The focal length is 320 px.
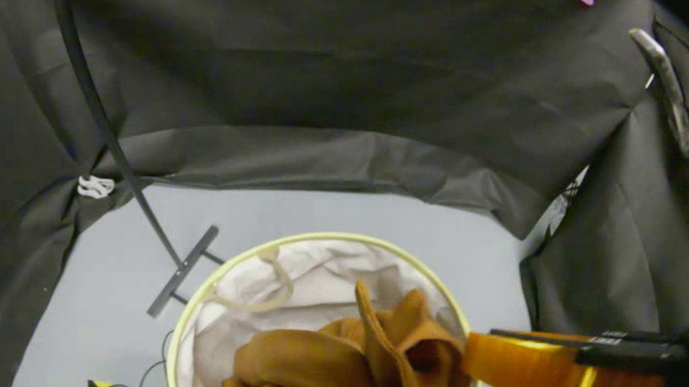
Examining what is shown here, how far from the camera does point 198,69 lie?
1.818 feet

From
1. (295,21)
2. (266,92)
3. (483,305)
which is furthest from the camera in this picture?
(483,305)

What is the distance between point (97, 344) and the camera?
538 millimetres

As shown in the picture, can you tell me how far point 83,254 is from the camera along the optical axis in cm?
66.9

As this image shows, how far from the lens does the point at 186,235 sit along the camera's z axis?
31.26 inches

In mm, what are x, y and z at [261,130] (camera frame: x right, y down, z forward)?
(-188, -173, 713)

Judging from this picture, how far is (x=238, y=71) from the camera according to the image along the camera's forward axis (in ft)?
1.884

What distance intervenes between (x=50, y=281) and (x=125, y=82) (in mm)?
682

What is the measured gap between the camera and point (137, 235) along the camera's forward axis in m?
0.743

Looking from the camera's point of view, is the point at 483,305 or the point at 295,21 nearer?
the point at 295,21

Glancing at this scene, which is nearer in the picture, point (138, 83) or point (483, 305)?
point (138, 83)

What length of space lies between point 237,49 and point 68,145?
560 mm

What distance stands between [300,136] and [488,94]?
467 mm

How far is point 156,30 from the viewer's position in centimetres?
45.4

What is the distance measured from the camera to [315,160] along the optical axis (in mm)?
796

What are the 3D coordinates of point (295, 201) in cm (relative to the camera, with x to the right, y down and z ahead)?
(-14.5, 2.5, 92.5)

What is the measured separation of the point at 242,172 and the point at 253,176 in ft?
0.103
